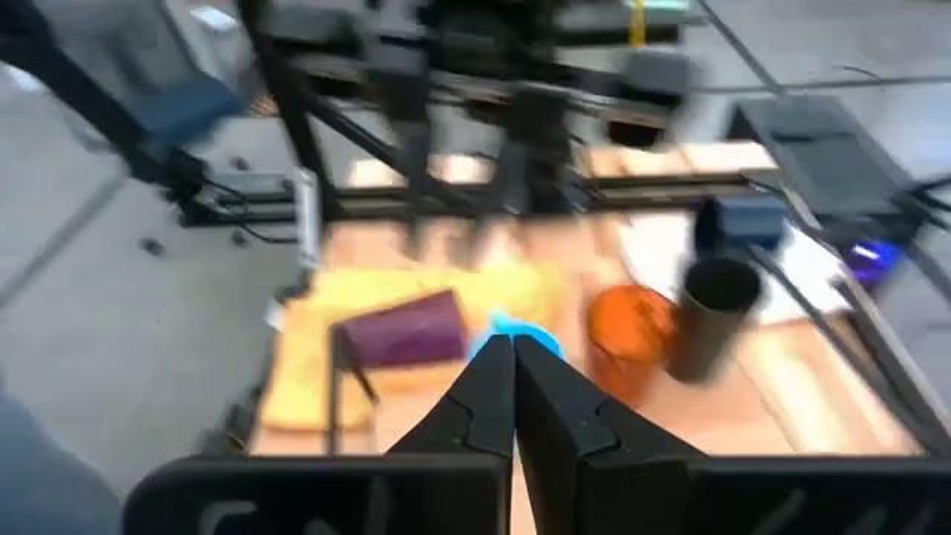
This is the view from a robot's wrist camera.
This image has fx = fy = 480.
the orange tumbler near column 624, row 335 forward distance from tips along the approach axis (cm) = 29.6
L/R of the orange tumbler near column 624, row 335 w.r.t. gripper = right
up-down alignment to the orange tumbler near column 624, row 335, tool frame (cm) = 15.5 down
